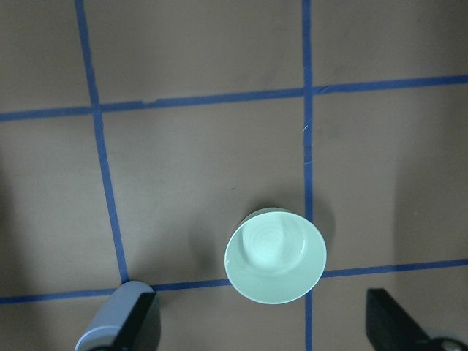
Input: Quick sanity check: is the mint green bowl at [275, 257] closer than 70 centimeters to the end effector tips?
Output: yes
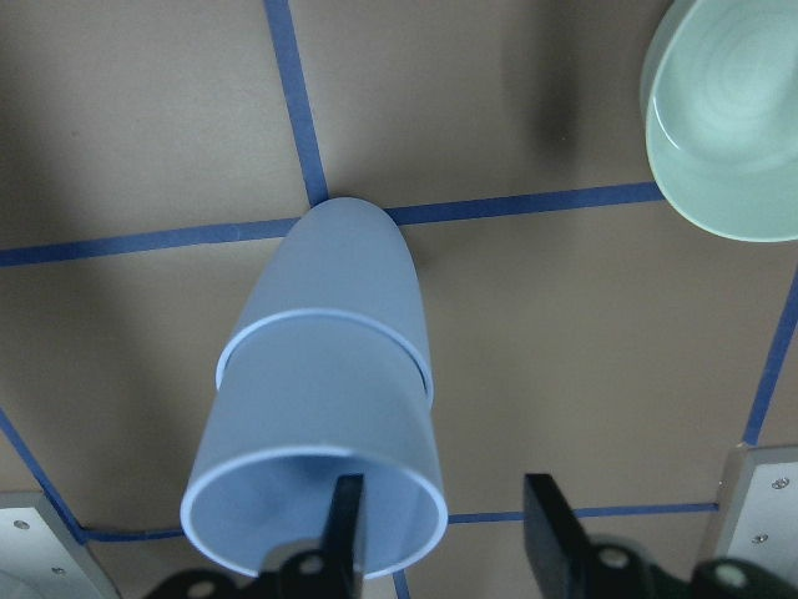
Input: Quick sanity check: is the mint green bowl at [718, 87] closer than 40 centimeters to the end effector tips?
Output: yes
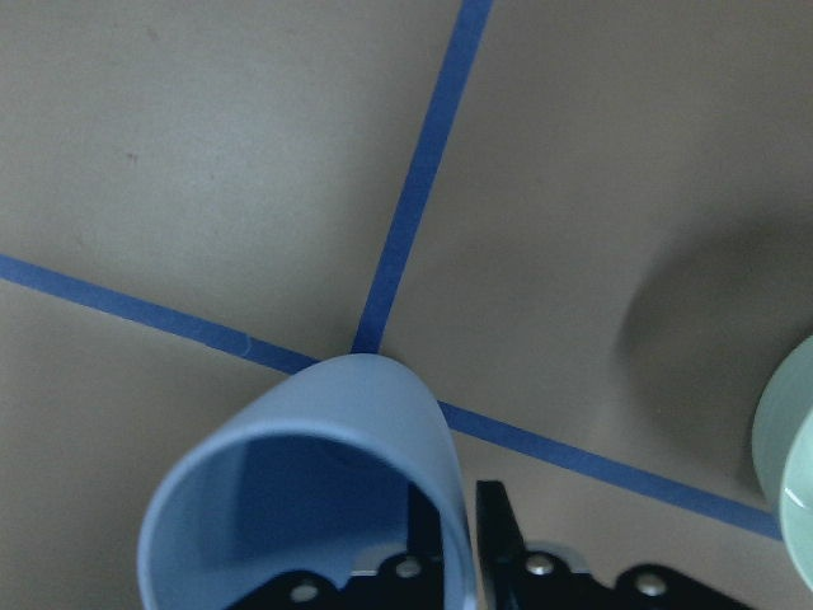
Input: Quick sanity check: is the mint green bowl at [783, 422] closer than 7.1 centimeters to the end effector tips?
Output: no
